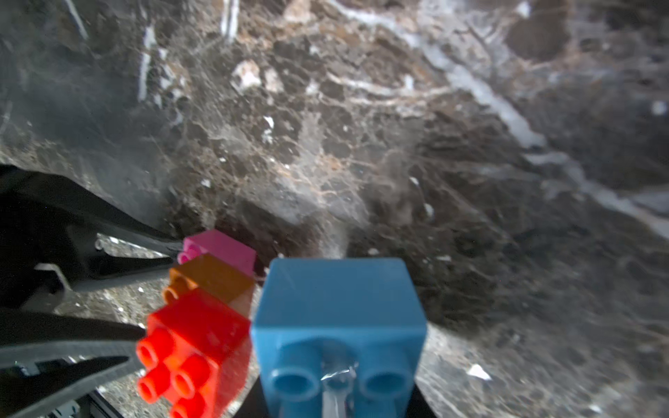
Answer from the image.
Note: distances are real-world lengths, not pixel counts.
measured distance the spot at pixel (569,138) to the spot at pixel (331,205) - 3in.
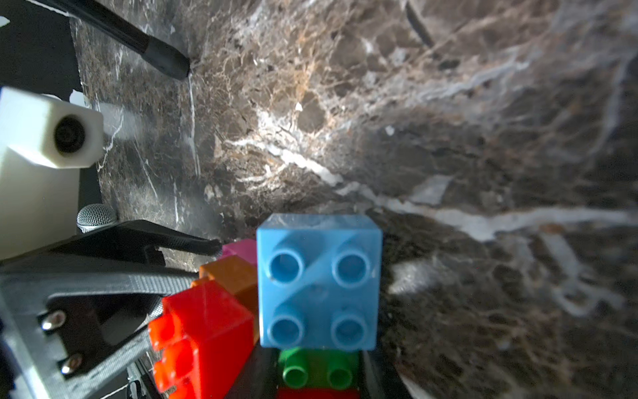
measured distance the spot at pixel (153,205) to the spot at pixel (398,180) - 11in.
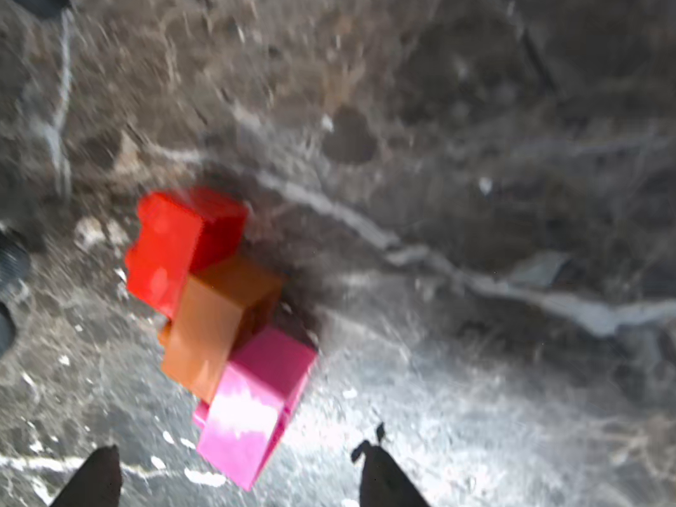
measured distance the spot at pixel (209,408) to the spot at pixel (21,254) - 4in.
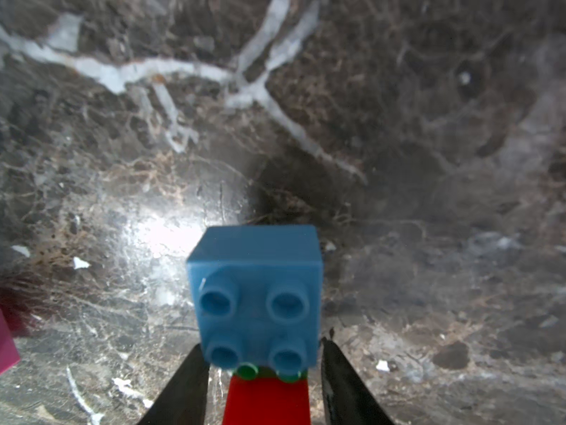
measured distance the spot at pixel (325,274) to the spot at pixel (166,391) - 3in.
